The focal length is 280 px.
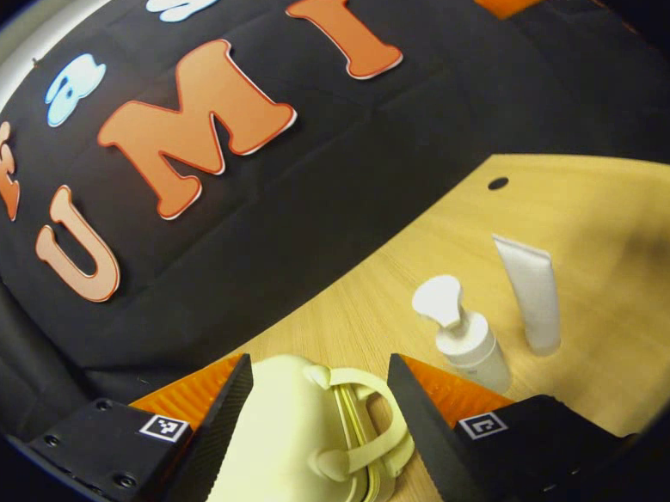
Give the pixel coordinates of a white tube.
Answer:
(531,293)

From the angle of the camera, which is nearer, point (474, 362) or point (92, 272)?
point (474, 362)

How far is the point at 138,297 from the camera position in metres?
0.616

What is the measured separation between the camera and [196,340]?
28.35 inches

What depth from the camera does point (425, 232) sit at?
2.126 ft

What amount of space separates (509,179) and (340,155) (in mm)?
424

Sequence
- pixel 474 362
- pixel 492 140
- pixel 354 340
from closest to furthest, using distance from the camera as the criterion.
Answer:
pixel 474 362, pixel 354 340, pixel 492 140

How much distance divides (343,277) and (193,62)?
0.733m

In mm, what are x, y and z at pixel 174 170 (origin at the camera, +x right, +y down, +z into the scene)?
(-359, -203, 517)

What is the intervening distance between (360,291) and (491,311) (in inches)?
12.93

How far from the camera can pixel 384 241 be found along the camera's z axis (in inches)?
28.26

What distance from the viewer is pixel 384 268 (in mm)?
643

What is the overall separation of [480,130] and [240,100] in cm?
58.1

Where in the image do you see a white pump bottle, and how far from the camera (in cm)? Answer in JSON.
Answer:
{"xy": [464, 335], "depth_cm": 20.6}

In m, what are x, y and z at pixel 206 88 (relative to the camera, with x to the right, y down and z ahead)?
(-0.279, -0.407, 0.460)

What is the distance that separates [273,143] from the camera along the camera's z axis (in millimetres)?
557

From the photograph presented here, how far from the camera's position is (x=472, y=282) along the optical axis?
0.416 m

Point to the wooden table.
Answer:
[594,209]

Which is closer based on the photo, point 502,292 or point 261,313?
point 502,292

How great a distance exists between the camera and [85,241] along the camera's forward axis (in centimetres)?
51.2
